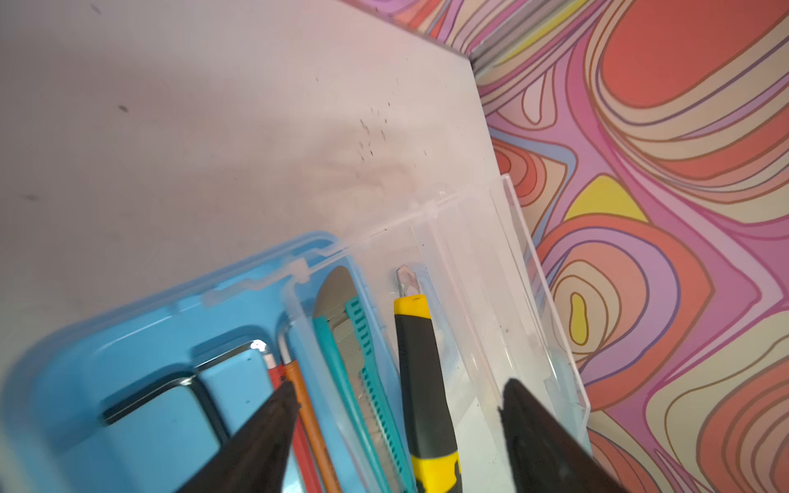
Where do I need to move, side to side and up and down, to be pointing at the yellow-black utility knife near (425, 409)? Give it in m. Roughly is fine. Adjust 0.02 m to the right and 0.09 m down.
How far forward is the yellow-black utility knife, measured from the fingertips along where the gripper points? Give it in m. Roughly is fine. Close to 0.06 m.
